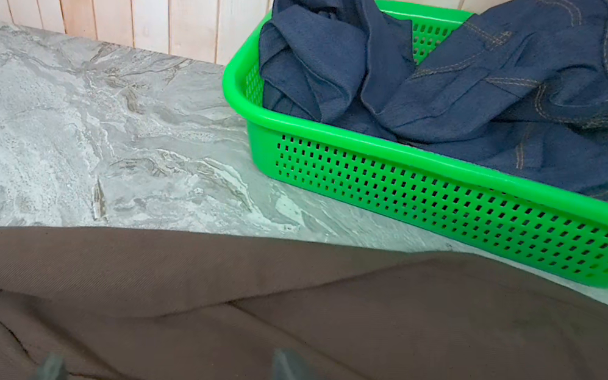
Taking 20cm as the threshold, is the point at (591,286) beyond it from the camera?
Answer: yes
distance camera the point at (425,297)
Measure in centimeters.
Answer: 37.4
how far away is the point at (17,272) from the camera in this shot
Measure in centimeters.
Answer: 28.2
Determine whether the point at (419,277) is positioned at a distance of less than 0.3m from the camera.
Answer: no
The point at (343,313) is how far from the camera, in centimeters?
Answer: 34.8
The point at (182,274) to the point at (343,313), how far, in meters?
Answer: 0.126
